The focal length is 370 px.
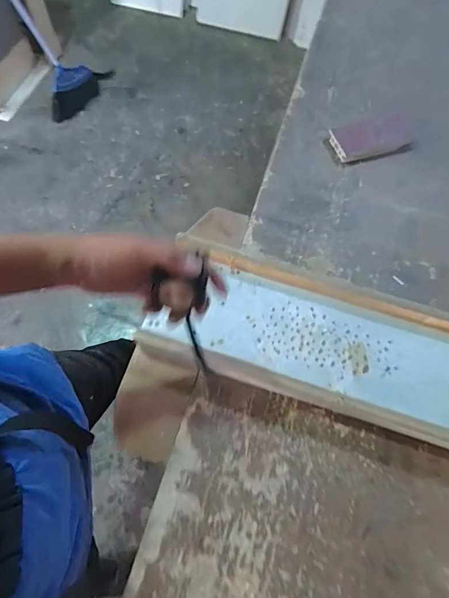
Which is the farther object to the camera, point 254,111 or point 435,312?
point 254,111

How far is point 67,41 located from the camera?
1.909m

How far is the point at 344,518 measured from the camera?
493 mm

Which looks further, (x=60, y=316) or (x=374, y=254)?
(x=60, y=316)

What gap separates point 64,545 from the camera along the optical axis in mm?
360

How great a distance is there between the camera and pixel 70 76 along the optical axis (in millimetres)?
1721

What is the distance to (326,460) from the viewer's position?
1.692 feet

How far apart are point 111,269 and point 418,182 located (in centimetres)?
62.6

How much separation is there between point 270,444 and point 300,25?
2.209 meters

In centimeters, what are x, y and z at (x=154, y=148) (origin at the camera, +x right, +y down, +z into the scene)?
(-32.1, -69.2, 167.5)

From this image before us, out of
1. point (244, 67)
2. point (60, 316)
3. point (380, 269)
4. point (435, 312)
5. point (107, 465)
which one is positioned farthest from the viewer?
point (244, 67)

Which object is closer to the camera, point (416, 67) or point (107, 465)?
point (416, 67)

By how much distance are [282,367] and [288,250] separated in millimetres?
207

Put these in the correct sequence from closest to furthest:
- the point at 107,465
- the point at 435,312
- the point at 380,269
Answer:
the point at 435,312 → the point at 380,269 → the point at 107,465

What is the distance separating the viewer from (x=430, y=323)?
0.574m

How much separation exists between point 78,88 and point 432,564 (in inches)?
82.68

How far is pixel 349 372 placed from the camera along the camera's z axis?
548 millimetres

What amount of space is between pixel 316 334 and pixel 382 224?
10.24 inches

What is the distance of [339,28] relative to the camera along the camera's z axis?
2.768ft

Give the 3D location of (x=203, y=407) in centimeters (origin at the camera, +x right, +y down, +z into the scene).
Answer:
(-3.1, 15.4, 53.3)

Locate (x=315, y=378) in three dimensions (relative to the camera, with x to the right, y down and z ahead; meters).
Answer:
(0.131, 0.114, 0.542)

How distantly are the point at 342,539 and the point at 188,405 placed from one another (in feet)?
0.845

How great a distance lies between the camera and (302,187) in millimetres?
689
